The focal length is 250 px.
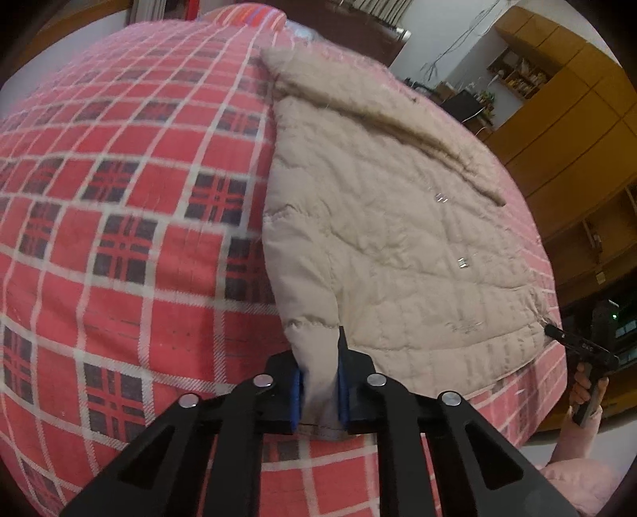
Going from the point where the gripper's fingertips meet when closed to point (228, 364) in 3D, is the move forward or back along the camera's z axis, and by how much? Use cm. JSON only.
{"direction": "back", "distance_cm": 2.2}

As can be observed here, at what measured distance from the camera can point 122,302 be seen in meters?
0.10

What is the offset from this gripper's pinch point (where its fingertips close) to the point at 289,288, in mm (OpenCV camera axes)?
(-12, -27, -23)

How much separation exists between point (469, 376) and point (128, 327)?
24.7cm

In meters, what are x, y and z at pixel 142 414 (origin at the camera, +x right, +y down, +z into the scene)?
(-0.084, 0.070, 0.078)

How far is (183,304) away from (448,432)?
5.03 inches

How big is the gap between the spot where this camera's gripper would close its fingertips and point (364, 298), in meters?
0.04

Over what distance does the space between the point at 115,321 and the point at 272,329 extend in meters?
0.09

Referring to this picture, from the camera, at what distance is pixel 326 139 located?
20.5 centimetres

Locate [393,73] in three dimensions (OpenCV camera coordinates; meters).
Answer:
(0.788, -2.050, 1.828)

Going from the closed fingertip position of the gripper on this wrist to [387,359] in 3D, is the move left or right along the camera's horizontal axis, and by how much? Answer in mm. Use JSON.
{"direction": "right", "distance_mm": 44}

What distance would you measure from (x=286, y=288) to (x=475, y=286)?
22.5 cm

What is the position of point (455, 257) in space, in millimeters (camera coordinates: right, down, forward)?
(145, -14, 229)

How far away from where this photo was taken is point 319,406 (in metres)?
0.08

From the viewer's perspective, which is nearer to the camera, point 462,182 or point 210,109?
point 210,109

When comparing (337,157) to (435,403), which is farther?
(337,157)

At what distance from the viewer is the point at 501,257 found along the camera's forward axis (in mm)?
296

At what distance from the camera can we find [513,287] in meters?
0.28

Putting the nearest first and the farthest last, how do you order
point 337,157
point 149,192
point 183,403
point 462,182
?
1. point 183,403
2. point 149,192
3. point 337,157
4. point 462,182

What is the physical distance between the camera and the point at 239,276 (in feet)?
0.43

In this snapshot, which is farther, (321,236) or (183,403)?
(321,236)

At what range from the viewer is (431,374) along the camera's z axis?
151 mm

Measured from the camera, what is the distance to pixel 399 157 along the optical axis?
0.853ft

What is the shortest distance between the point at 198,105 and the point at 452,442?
29.1 centimetres

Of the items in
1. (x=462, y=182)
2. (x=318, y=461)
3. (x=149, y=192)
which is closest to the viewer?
(x=318, y=461)

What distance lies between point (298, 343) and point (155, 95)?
26.4cm

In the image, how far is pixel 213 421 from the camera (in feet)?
0.20
